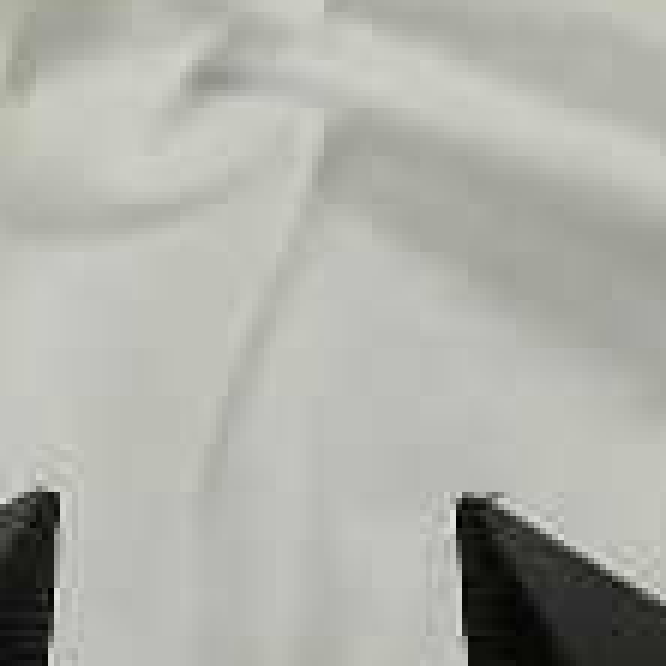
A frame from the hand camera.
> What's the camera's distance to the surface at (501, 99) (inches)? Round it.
about 13 inches
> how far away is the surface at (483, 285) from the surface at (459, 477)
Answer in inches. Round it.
about 2 inches
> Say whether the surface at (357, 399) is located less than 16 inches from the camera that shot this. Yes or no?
yes
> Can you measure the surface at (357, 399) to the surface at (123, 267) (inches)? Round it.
about 3 inches
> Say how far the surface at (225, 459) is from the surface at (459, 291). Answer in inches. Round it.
about 3 inches
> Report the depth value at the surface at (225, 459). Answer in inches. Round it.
about 12 inches
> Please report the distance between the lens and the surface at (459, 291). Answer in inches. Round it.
about 13 inches
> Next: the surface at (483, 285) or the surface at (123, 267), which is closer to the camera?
the surface at (123, 267)
